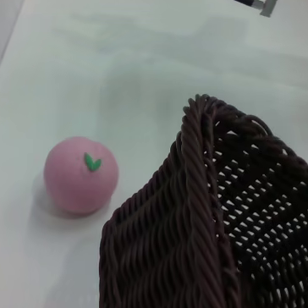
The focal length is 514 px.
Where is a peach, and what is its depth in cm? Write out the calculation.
Position in the image: (79, 174)
Opposite edges: (71, 214), (89, 140)
Size in pixels = √((89 − 71)² + (214 − 140)²) = 76 px
True size ≈ 6.5 cm
Depth = focal length × true size ÷ size in pixels = 514 × 6.5 ÷ 76 = 44.0 cm
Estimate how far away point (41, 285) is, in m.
0.402
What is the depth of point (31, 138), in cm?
51.7
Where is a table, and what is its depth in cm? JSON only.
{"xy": [129, 49], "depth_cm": 62.7}
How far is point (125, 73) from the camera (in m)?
0.593
